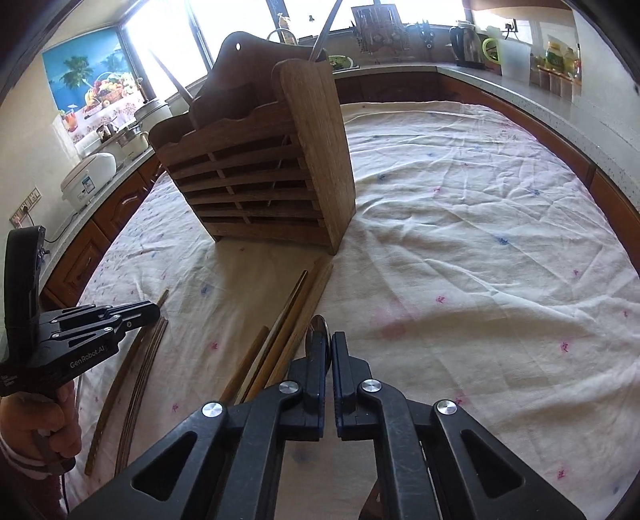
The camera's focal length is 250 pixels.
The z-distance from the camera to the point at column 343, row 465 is 0.10 meters.
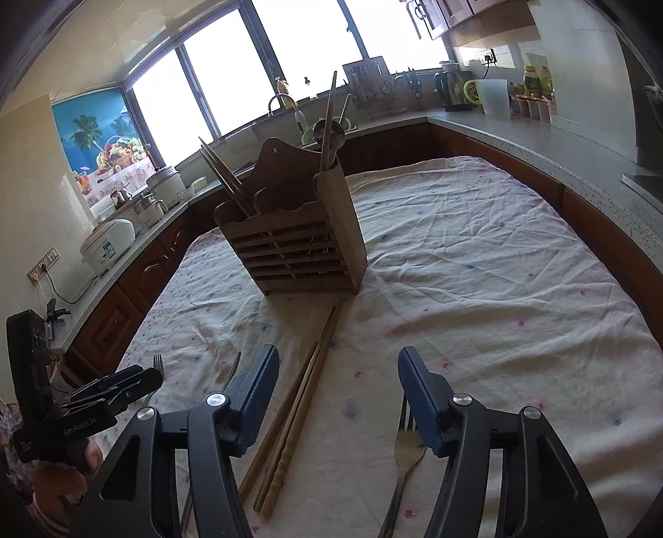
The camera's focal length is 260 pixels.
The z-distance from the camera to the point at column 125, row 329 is 0.82 meters.
